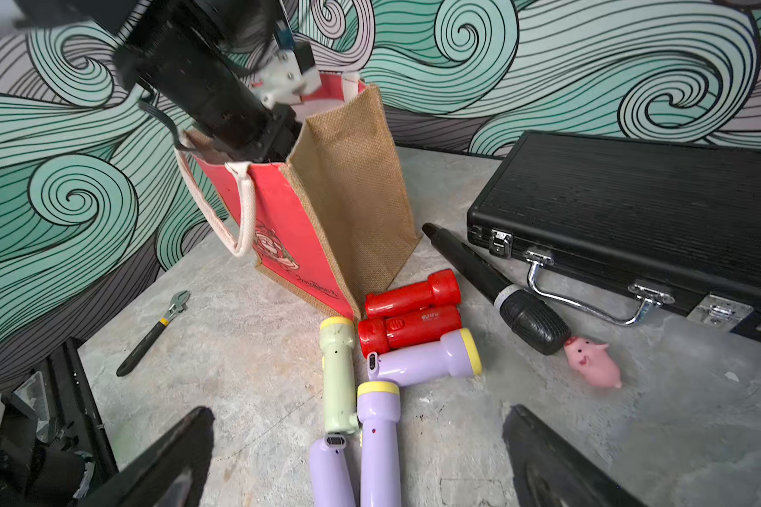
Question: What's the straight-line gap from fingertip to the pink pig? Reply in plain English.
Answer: The fingertips are 29.4 centimeters from the pink pig.

